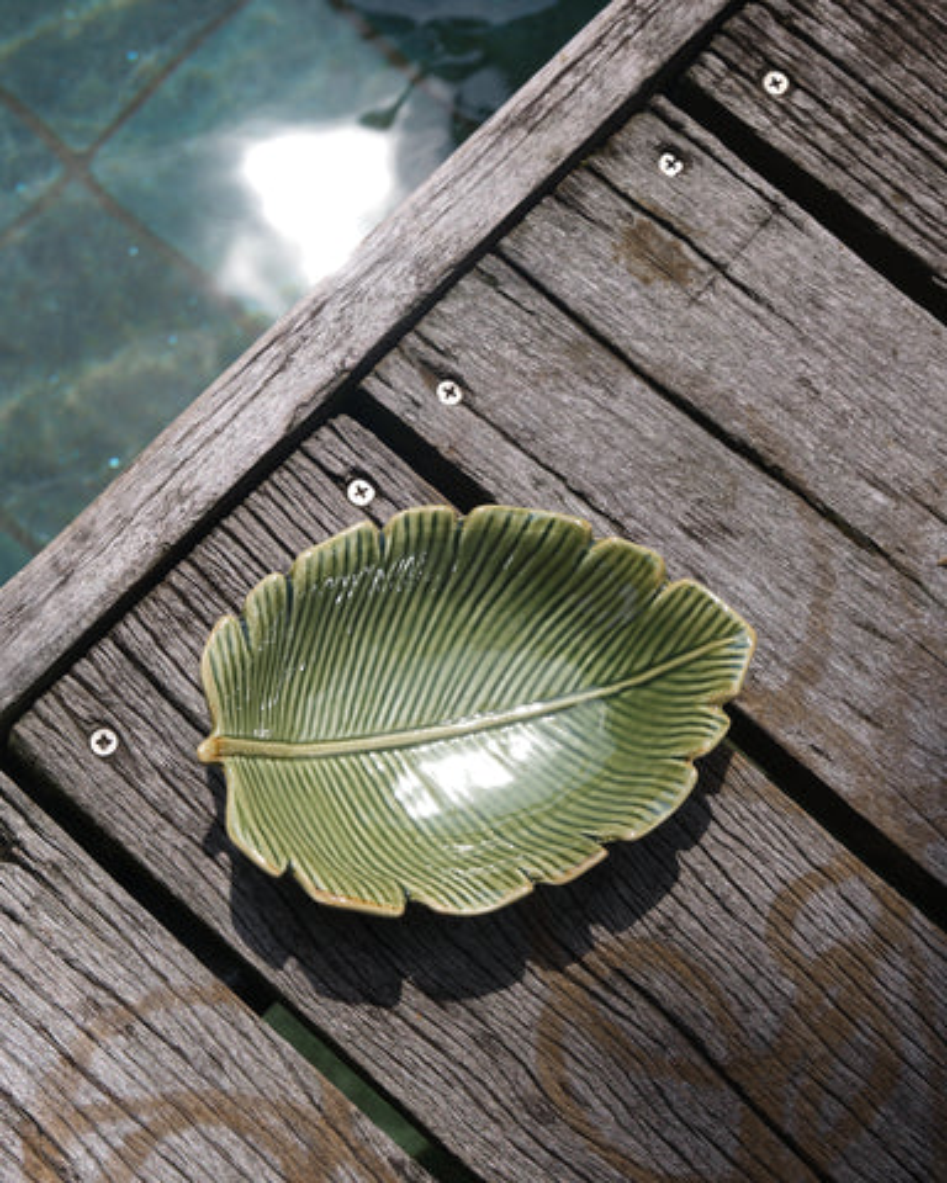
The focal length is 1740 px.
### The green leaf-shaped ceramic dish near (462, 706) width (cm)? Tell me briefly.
That'd be about 13.2 cm.

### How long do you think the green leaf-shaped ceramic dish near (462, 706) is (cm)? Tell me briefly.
18.5 cm or so.

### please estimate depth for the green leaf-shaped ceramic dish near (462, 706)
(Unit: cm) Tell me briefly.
The depth is 57.7 cm.

